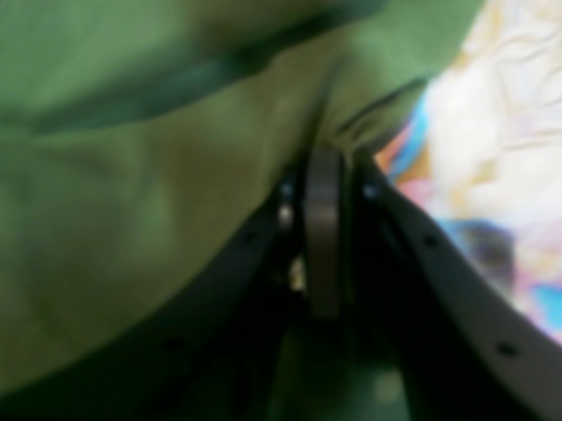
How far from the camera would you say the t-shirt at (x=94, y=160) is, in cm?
Looks like 12.1 cm.
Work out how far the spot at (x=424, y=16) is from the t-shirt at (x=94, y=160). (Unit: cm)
Around 10.0 cm.
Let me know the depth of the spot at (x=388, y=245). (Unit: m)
The depth is 0.086 m.
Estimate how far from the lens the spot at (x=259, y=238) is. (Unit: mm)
I'd estimate 86 mm.
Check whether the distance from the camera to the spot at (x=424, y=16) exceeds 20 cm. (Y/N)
N
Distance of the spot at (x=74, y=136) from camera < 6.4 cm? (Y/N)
N
